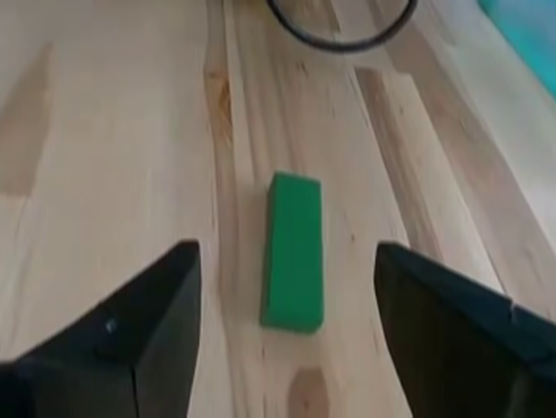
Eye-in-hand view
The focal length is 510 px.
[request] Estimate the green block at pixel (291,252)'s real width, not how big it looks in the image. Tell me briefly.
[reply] It's about 25 millimetres across.
